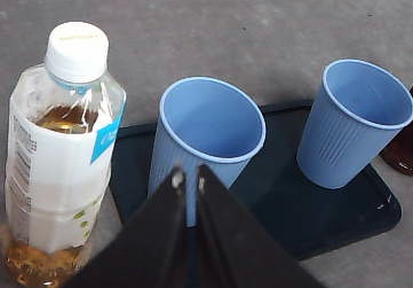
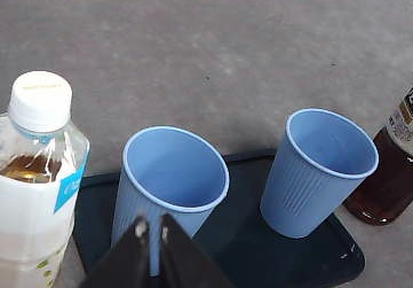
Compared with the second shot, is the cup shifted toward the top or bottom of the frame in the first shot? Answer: top
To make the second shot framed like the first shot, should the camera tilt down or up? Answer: down
